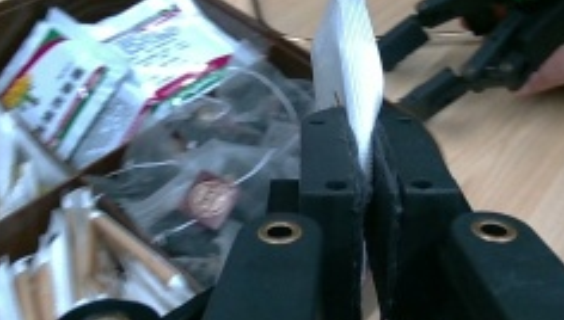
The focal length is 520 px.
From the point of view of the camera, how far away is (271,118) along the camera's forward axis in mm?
255

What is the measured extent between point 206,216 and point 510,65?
18.6 centimetres

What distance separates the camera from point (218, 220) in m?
0.214

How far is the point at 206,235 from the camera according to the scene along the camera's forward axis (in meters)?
0.212

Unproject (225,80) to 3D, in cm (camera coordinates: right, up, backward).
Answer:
(-2.8, 4.1, -27.1)

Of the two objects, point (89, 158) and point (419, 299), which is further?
point (89, 158)

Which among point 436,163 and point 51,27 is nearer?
point 436,163

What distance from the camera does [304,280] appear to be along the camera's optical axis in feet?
0.216

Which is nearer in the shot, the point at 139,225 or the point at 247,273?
the point at 247,273

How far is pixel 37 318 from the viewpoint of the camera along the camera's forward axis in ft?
0.643

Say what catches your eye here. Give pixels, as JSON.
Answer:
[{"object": "white sachet", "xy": [347, 58]}]

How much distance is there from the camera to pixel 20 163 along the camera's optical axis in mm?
242

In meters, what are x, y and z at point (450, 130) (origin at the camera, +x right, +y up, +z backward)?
(0.109, 0.019, -0.329)

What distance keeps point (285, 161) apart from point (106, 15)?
179 mm

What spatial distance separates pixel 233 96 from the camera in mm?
263

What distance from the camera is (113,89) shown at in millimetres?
271
